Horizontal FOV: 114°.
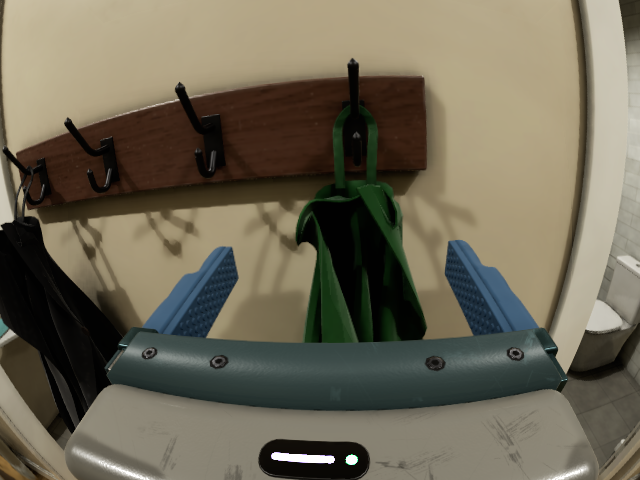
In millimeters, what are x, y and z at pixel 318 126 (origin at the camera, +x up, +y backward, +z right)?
(114, -310, -2)

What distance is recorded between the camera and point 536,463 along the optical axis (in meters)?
0.037

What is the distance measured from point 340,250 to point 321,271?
0.092 metres

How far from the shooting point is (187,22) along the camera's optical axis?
0.288 metres

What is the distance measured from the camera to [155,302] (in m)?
0.430

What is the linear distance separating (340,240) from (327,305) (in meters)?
0.091

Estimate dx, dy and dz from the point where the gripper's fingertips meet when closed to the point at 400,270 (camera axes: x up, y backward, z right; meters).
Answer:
(-0.018, -0.129, 0.065)

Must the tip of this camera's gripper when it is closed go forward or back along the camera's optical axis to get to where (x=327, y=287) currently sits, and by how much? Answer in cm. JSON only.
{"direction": "forward", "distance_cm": 6.3}

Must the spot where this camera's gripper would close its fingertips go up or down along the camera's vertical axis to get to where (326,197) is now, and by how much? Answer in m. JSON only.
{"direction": "up", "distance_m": 0.047}

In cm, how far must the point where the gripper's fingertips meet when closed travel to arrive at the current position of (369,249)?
12.8

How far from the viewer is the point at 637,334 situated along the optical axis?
4.835ft

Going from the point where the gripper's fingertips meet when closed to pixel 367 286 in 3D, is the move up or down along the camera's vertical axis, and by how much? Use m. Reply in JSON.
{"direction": "down", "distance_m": 0.030}

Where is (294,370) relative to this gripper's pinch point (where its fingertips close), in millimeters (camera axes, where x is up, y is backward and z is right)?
(-19, 96, -16)

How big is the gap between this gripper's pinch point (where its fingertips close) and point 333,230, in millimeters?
139

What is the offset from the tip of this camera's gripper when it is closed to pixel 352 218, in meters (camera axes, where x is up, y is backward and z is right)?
(0.029, -0.111, 0.018)

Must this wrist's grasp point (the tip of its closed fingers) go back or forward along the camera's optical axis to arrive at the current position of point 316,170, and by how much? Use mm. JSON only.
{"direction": "forward", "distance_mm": 164}

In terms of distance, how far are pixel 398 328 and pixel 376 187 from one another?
0.156 meters

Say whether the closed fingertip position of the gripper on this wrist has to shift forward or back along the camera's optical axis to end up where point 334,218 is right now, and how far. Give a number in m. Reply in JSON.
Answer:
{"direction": "forward", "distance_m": 0.130}

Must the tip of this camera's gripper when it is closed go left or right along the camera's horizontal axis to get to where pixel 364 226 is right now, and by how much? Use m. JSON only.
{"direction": "right", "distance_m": 0.028}

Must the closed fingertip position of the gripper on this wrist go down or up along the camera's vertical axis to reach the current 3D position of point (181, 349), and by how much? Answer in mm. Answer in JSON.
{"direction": "down", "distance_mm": 18}
